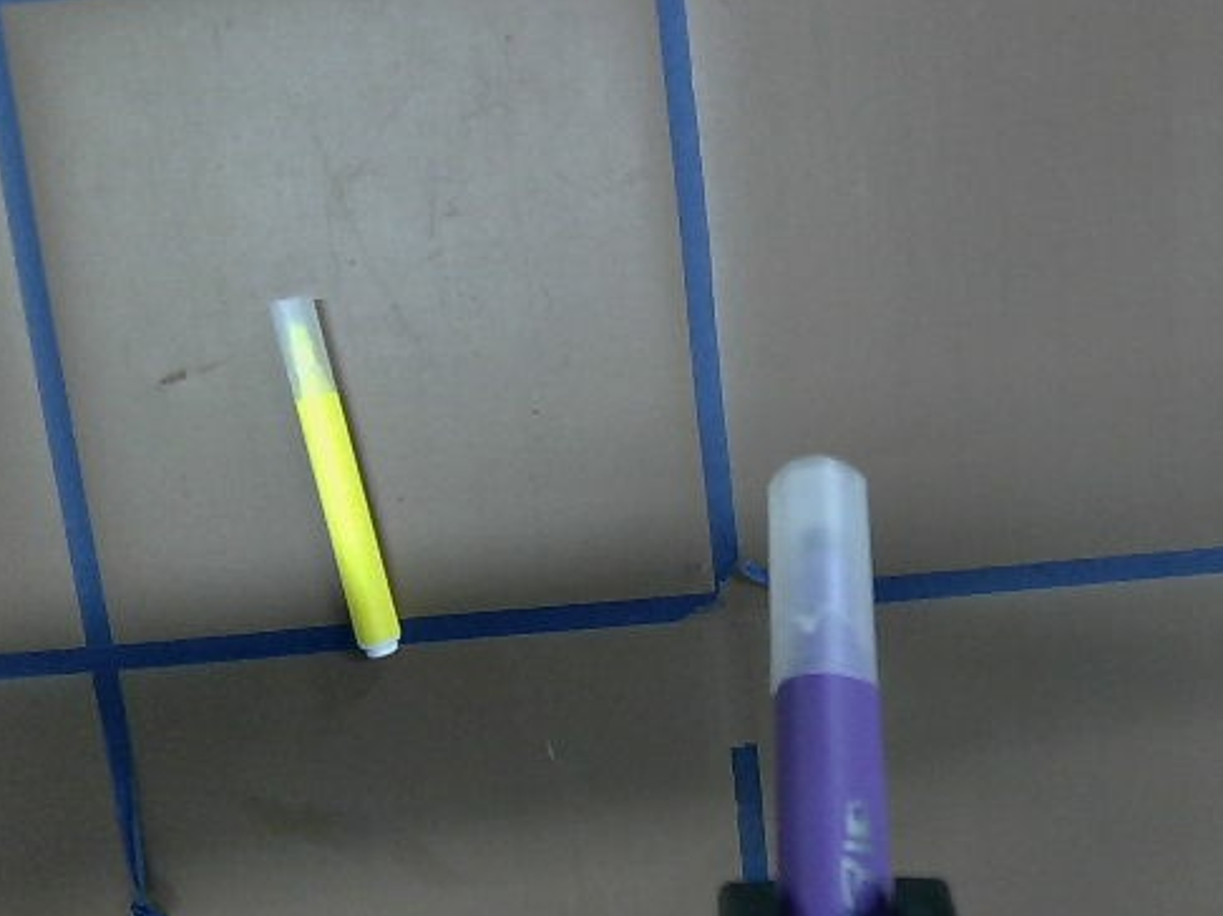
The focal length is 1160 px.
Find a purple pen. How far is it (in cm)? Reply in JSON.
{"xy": [819, 562], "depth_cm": 17.9}
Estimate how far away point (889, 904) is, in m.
0.149
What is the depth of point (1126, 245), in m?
0.418
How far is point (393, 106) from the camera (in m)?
0.408
